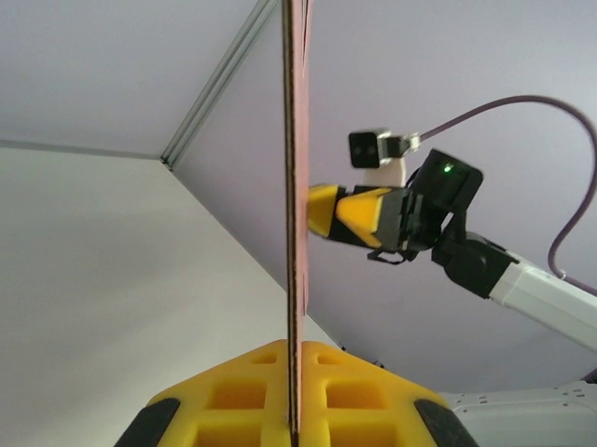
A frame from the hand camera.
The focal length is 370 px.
- Does point column 399, row 106 sit beyond the 500 mm mark from the camera?
- Yes
- Does point column 548, row 106 sit beyond the 900 mm mark from the camera?
- No
- Does point column 82, row 343 sit beyond the 300 mm mark from the camera?
- Yes
- Does point column 201, row 428 sit beyond the 32 mm mark from the camera?
- Yes
- Does point column 465, row 241 sit beyond the 200 mm mark from the camera?
- Yes
